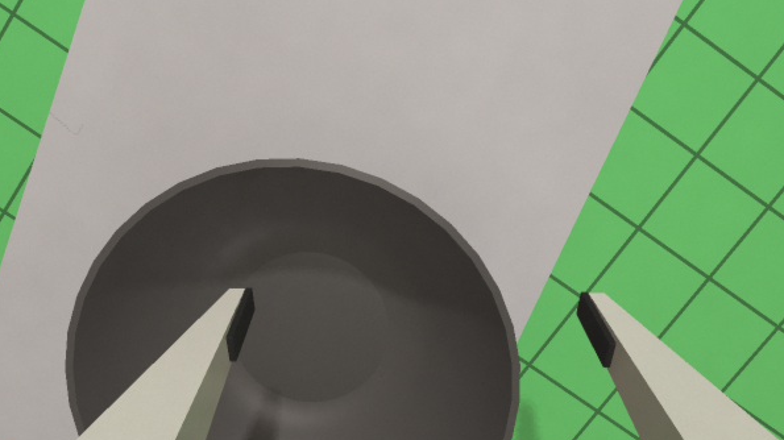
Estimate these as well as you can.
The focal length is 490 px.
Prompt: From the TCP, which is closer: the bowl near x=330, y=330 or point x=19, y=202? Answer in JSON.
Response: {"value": "bowl"}

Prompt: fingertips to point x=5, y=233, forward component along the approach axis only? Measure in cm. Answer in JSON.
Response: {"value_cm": 6.2}

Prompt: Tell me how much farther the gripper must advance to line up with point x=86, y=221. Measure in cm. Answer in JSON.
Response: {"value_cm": 6.2}

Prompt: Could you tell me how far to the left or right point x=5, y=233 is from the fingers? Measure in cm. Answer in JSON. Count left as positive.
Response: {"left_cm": 18.9}

